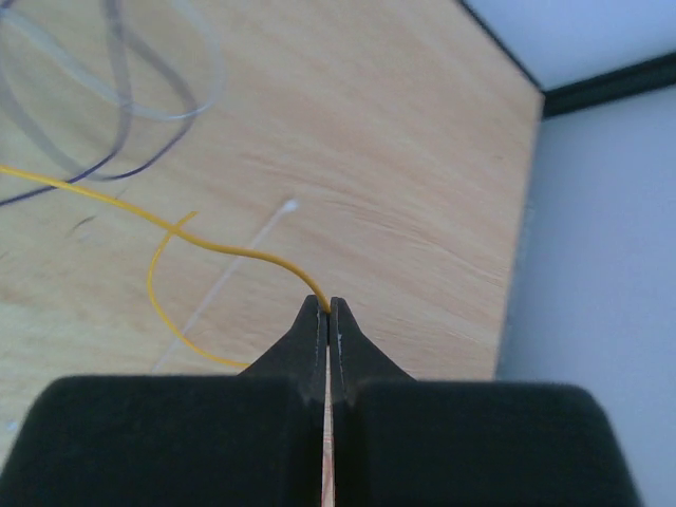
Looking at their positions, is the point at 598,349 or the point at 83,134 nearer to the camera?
the point at 83,134

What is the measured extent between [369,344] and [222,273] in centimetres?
18.9

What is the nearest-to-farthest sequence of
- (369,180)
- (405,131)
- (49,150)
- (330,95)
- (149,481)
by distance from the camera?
(149,481), (49,150), (330,95), (369,180), (405,131)

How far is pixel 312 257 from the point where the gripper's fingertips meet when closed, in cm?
16.0

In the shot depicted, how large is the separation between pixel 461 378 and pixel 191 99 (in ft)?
1.125

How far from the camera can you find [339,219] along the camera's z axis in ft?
1.059

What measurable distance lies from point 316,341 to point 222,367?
0.189 metres

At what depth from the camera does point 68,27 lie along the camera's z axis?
0.709ft

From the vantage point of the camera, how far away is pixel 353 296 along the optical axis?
331mm

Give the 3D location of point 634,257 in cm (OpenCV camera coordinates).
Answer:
(31.9, 0.1, 44.6)

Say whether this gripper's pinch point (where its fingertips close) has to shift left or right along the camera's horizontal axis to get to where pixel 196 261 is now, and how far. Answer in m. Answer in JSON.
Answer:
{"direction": "left", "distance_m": 0.083}

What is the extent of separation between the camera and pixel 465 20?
418 mm

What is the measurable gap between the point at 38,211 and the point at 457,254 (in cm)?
33.7

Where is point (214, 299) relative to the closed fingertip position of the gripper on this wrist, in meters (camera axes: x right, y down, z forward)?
(-0.074, 0.010, 0.114)

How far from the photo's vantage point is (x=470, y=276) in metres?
0.421

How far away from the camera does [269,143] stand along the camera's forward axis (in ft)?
0.941

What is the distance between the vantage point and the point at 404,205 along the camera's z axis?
36.5 cm

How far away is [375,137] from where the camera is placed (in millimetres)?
345

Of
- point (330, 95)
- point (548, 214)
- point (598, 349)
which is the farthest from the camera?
point (548, 214)

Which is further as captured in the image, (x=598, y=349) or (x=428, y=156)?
(x=598, y=349)

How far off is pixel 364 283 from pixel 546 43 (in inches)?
15.16

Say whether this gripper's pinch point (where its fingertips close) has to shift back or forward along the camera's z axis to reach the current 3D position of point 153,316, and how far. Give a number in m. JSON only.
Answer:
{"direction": "forward", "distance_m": 0.092}

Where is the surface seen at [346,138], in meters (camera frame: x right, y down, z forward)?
(0.005, -0.092, 0.327)

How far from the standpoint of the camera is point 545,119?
22.83 inches

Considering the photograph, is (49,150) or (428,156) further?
(428,156)

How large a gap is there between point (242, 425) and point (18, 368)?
0.227 meters

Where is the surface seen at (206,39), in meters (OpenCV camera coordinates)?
(-0.085, -0.137, 0.260)
